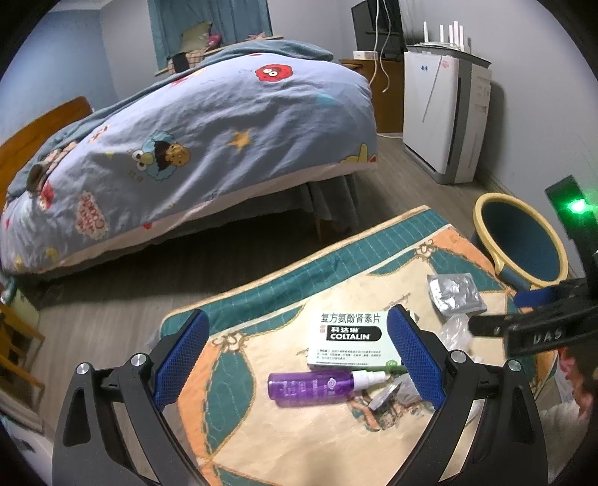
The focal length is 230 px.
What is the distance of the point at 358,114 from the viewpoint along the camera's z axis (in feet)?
1.223

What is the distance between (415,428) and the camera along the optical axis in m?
0.170

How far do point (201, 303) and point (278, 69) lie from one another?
0.472 metres

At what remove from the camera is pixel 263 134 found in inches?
15.87

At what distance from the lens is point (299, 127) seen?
38.8cm

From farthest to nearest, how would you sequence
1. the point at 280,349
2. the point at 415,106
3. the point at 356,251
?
the point at 415,106 > the point at 356,251 > the point at 280,349

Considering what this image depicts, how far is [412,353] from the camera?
0.080m

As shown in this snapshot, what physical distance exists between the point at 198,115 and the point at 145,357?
1.605ft

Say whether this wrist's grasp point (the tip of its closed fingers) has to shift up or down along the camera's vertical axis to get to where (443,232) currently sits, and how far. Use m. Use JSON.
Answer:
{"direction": "up", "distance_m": 0.061}

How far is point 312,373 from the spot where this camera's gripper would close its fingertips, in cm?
13.5

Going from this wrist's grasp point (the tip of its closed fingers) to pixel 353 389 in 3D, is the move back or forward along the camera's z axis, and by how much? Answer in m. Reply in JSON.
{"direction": "forward", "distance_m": 0.074}

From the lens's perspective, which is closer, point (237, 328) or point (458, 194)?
point (237, 328)

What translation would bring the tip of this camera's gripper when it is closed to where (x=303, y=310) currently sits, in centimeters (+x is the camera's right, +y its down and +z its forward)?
(0.5, 4.9, 17.0)

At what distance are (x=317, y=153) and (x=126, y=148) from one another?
1.506 ft

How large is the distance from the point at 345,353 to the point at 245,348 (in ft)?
0.415

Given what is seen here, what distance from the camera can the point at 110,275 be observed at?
28.28 inches

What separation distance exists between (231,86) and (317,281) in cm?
42.1

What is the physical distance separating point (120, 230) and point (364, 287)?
0.624m

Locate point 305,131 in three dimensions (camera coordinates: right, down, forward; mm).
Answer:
(11, -215, 388)

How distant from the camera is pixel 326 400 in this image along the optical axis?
0.704ft

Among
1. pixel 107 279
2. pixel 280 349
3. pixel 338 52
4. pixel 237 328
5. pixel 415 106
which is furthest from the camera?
pixel 338 52

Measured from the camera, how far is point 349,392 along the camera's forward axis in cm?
20.5

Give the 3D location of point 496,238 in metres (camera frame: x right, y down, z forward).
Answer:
(0.493, -0.021, 0.418)

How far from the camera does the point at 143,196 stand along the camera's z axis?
1.524 ft

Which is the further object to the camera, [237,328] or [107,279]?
[107,279]

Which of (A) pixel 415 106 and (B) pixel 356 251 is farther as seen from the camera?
(A) pixel 415 106

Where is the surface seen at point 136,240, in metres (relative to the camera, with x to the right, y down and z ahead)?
(-0.454, -0.018, 0.527)
